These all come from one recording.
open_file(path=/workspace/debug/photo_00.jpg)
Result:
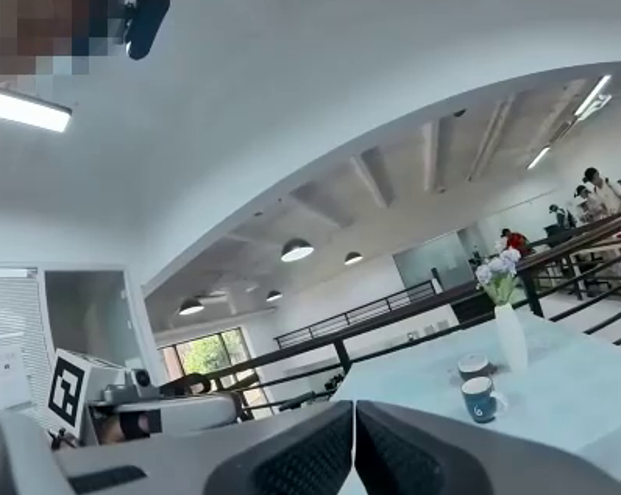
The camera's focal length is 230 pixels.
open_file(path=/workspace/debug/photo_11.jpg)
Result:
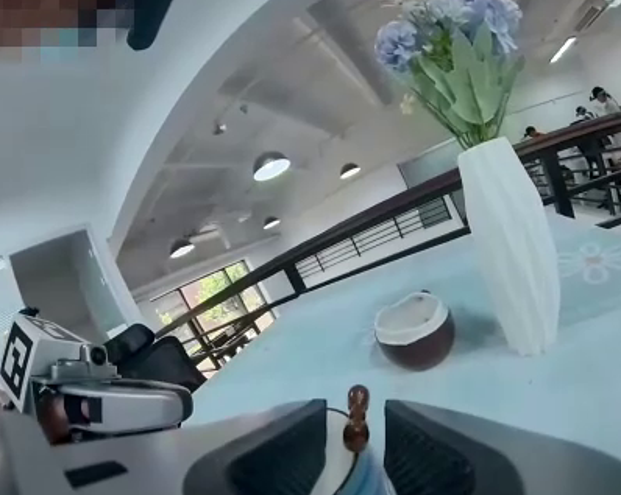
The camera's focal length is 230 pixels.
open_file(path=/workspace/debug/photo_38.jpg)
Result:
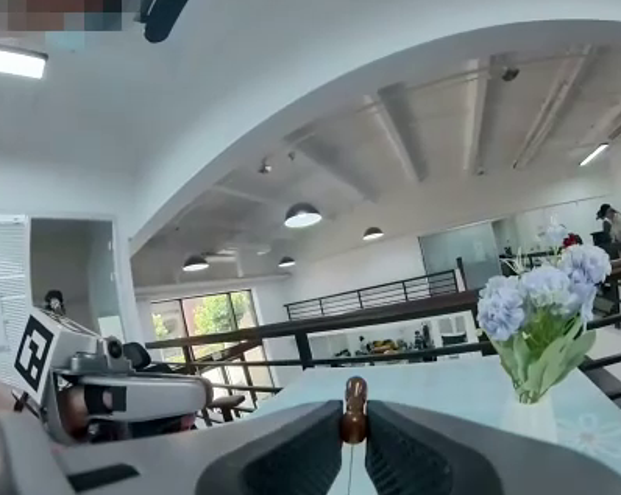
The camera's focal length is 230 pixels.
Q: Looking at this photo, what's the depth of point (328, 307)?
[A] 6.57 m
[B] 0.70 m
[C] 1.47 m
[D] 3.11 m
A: A
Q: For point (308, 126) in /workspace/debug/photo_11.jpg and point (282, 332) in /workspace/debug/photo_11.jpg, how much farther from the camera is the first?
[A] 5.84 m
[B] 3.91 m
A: B
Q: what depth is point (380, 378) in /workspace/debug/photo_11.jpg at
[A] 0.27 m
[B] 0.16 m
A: A
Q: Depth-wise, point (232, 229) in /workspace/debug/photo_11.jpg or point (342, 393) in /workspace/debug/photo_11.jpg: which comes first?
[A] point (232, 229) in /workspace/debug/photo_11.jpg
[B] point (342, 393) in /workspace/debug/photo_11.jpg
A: B
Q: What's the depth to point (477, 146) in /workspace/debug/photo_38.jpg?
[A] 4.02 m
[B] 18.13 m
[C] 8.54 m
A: A
